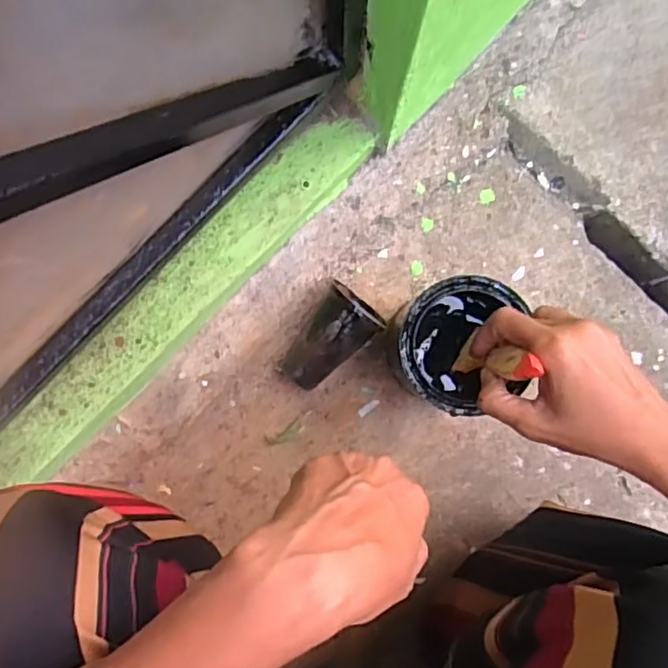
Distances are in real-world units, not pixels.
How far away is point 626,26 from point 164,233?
1.538 ft

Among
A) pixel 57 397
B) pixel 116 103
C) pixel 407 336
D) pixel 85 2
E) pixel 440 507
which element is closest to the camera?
pixel 85 2

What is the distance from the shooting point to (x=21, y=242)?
1.134 feet

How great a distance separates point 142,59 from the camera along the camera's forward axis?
0.301m

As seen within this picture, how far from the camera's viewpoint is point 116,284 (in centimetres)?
44.3

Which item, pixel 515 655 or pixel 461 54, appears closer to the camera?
pixel 515 655

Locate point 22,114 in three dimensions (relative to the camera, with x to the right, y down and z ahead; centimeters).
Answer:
(-13.4, -9.4, 26.7)

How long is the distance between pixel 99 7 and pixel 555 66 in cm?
45.7

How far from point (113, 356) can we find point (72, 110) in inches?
10.64

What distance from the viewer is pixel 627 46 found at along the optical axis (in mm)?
580

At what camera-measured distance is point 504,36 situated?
1.861 ft

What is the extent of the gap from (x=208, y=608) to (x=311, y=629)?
0.040 metres

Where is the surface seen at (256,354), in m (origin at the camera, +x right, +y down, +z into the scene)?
(-0.072, 0.019, 0.575)

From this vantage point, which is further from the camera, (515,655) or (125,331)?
(125,331)

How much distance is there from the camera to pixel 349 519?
0.267 metres

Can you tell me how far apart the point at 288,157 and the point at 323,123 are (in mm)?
42

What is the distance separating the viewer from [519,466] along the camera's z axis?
22.54 inches

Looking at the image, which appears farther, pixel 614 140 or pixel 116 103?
pixel 614 140

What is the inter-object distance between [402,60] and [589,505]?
1.362ft

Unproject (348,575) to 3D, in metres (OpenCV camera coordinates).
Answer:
(0.006, 0.095, 0.245)

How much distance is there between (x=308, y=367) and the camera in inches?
21.53

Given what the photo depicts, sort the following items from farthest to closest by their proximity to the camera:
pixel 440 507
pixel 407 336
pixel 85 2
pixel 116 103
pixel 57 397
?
pixel 440 507
pixel 57 397
pixel 407 336
pixel 116 103
pixel 85 2

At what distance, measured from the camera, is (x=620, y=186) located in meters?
0.579
